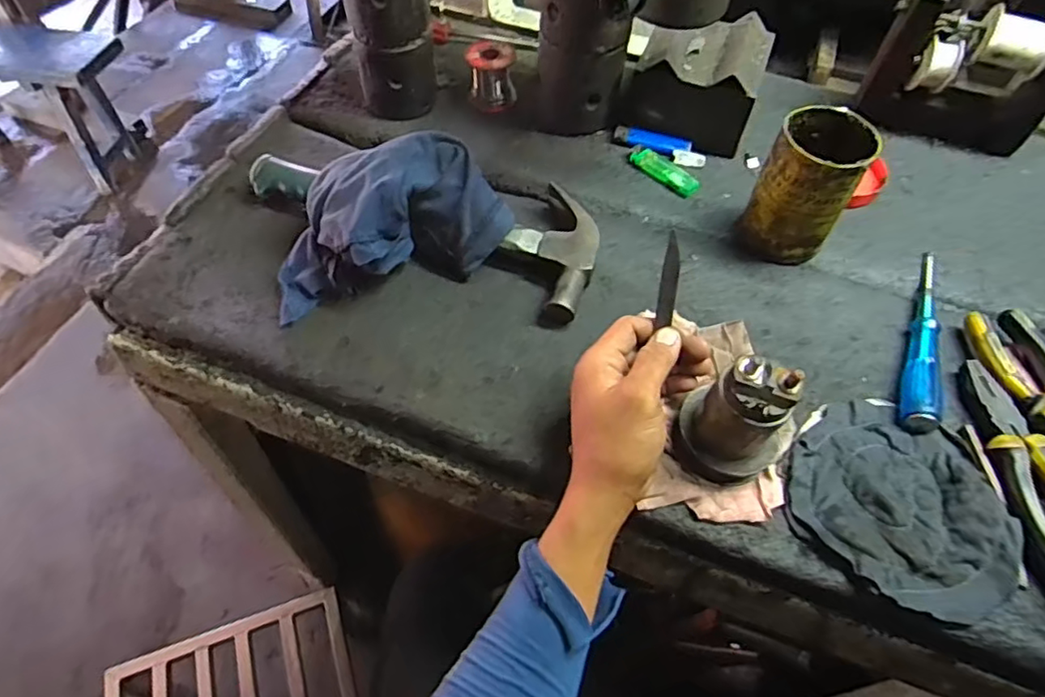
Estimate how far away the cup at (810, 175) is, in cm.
52.8
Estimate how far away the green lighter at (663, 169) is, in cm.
61.2
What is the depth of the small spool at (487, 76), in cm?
68.3
